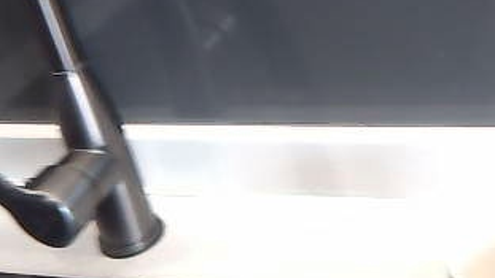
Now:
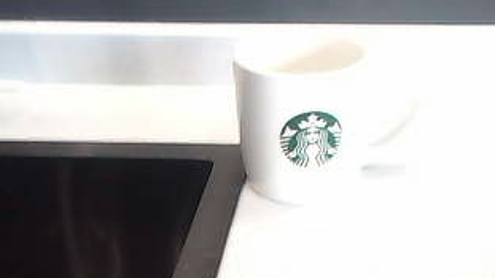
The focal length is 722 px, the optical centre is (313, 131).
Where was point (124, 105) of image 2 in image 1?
[314, 227]
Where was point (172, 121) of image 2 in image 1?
[370, 259]
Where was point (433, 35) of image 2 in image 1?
out of view
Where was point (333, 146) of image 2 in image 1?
out of view
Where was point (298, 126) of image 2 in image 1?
out of view
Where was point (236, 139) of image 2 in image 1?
out of view
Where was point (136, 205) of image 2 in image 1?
out of view
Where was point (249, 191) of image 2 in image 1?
out of view
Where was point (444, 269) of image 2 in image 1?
out of view
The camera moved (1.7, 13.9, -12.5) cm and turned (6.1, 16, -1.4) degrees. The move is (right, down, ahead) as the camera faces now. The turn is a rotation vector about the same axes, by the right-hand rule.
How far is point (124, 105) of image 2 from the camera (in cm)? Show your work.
In image 1: (314, 227)
Lens distortion: small
With the camera's turn undone = (314, 227) rotated by (-6.1, -16, 1.4) degrees = (101, 310)
Parallax in y = 310 - 105 = 205 px
Pixels from centre = 310 - 131 = 179 px
Depth = (focal length × move down - pixels from centre × move ahead) / parallax = (722 × 13.9 - 179 × (-12.5)) / 205 = (10035.8 - (-2237.5)) / 205 = 12273.3 / 205 = 59.9 cm
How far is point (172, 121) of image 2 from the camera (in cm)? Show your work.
In image 1: (370, 259)
Lens distortion: small
With the camera's turn undone = (370, 259) rotated by (-6.1, -16, 1.4) degrees = (161, 343)
Parallax in y = 343 - 121 = 222 px
Pixels from centre = 343 - 131 = 212 px
Depth = (focal length × move down - pixels from centre × move ahead) / parallax = (722 × 13.9 - 212 × (-12.5)) / 222 = (10035.8 - (-2650)) / 222 = 12685.8 / 222 = 57.1 cm
